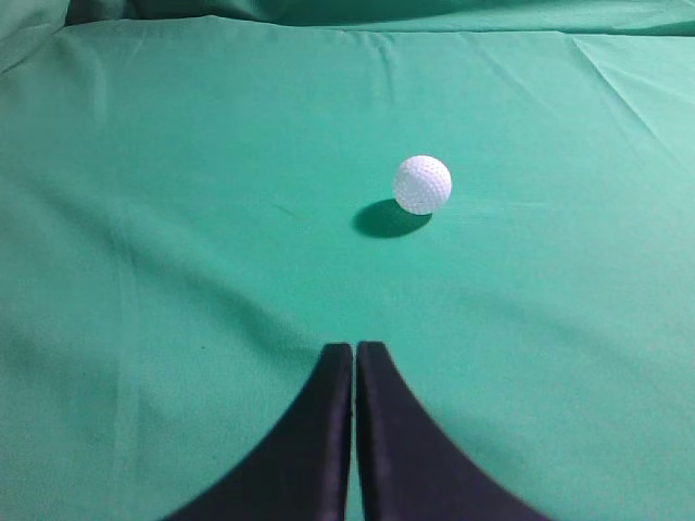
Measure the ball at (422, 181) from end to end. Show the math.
Actual size ≈ 3.6 cm
Edges: (422, 155), (422, 215)
Apparent size = 215 − 155 = 60 px
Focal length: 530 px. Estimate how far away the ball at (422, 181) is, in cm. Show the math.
Distance from the camera = focal length × actual size ÷ apparent size = 530 × 3.6 ÷ 60 = 31.8 cm
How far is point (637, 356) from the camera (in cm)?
27.2
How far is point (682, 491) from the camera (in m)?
0.228
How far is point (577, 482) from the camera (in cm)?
22.8
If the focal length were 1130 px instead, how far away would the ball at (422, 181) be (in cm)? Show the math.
Distance from the camera = focal length × actual size ÷ apparent size = 1130 × 3.6 ÷ 60 = 67.8 cm
